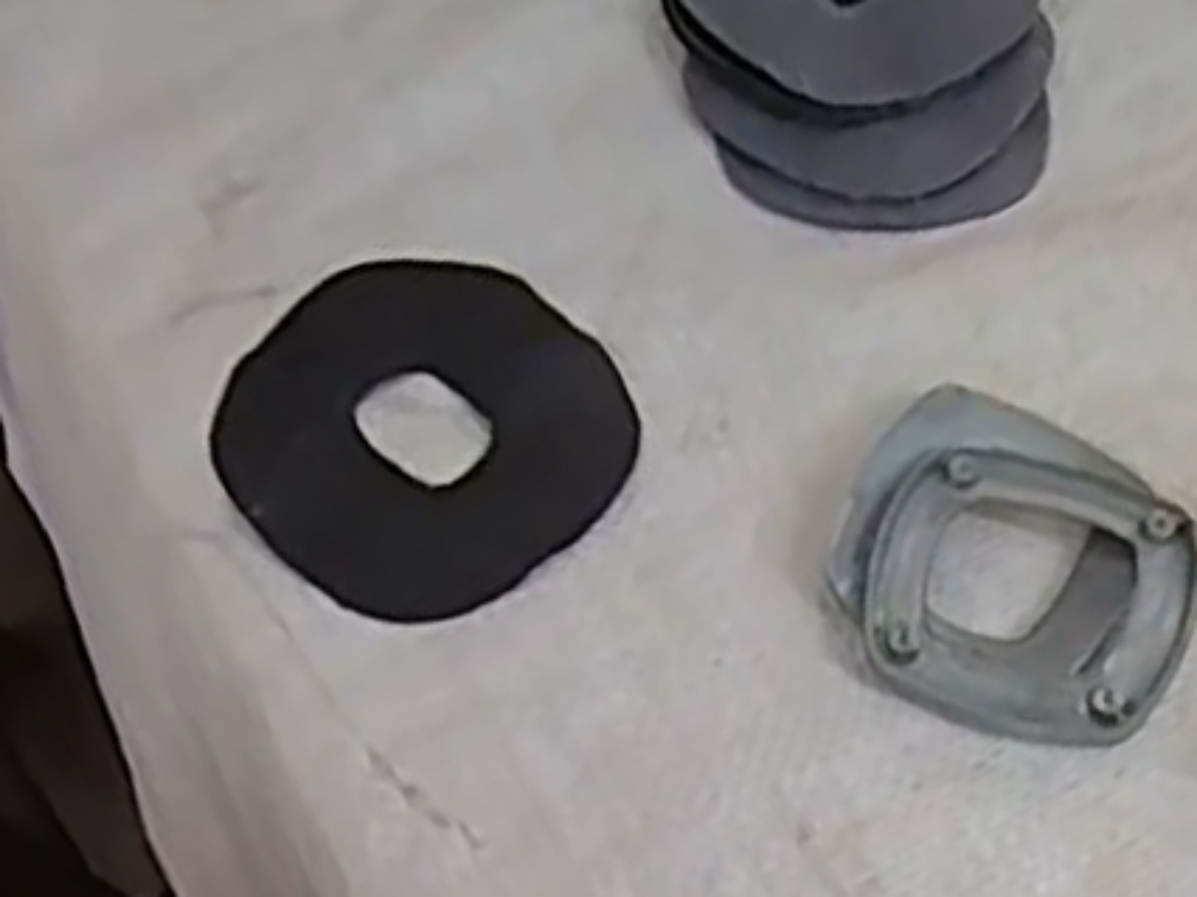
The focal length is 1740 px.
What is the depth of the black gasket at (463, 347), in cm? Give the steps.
Edges: (290, 569), (553, 305)
True size ≈ 7.7 cm
Size in pixels = √((553 - 290)² + (569 - 305)²) = 373 px
Depth = focal length × true size / size in pixels = 1740 × 7.7 / 373 = 35.9 cm
